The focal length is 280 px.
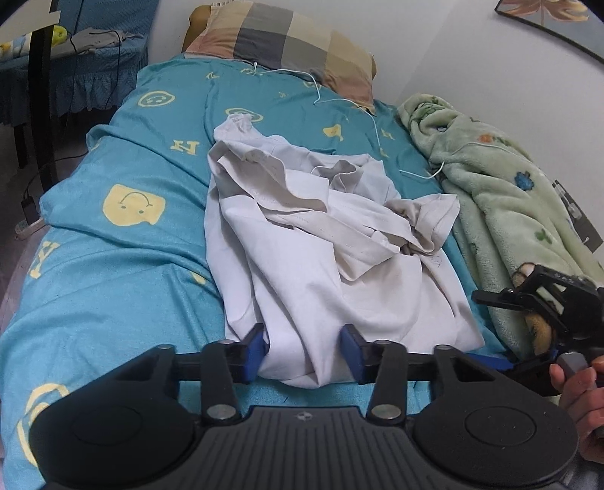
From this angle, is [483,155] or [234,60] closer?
[483,155]

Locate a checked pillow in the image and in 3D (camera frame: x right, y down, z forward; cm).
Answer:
(287, 42), at (-6.5, -80.4, 79.4)

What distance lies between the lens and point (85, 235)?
0.214 metres

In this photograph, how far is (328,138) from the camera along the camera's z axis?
0.544 m

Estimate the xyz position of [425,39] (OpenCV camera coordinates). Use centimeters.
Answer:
(63.5, -117.5, 103.2)

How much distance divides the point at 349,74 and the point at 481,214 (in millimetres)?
795

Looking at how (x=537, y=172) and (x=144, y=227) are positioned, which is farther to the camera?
(x=537, y=172)

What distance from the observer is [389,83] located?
1238 millimetres

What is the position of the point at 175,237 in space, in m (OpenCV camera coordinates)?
(-0.123, -0.023, 0.249)

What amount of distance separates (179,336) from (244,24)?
106.0 cm

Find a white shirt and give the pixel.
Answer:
[313, 241]

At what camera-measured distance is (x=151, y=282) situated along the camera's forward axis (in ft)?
0.694

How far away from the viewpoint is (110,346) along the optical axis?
0.551 feet

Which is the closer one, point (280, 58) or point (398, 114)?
point (280, 58)

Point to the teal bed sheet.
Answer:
[124,271]

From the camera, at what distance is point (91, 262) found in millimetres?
198

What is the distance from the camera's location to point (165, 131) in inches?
14.05

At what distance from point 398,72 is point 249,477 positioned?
1.639 m

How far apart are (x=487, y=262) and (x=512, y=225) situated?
8.6 cm

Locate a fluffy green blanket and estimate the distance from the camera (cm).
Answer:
(501, 189), 45.3 cm

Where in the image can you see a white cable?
(362, 109)

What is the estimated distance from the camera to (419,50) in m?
1.088
